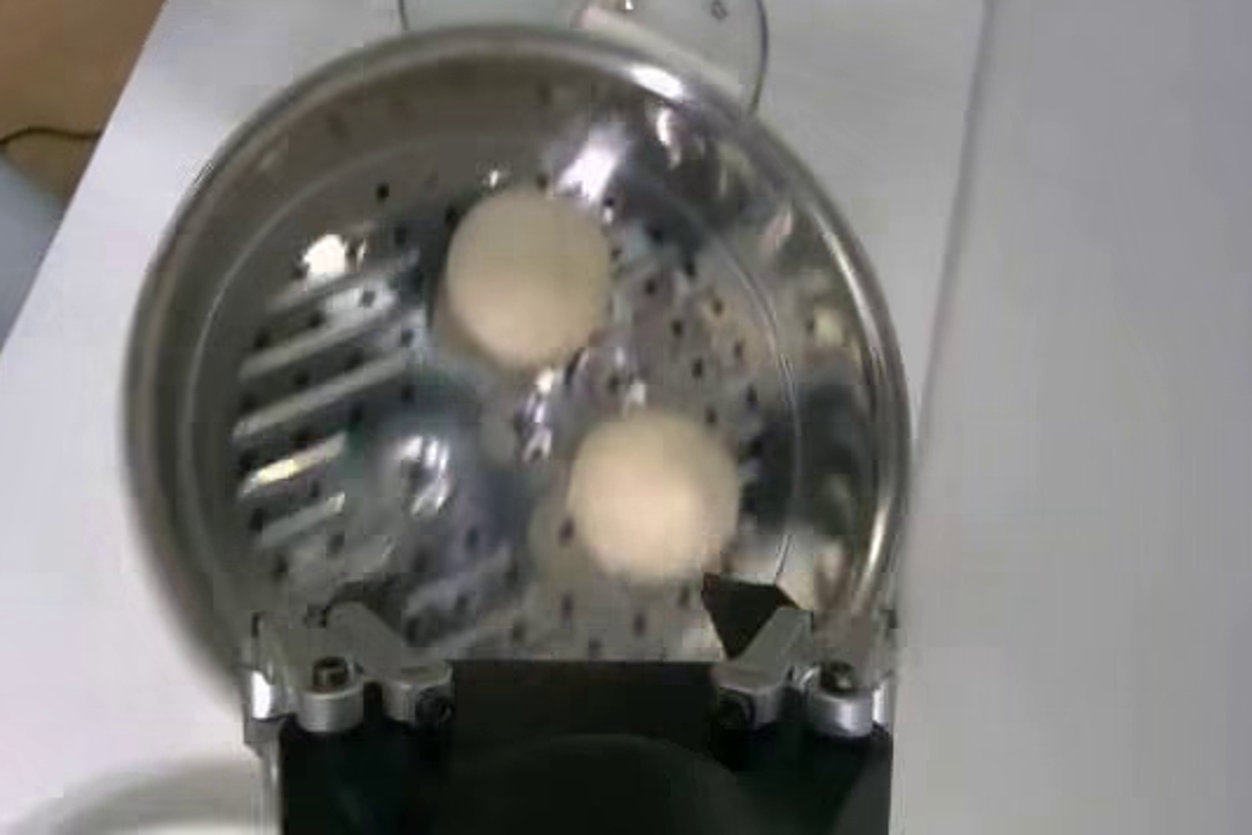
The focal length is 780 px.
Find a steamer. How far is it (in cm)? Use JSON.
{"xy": [514, 348], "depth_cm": 33.4}
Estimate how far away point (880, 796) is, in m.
0.139
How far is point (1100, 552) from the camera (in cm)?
40.9
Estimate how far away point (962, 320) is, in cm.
58.1
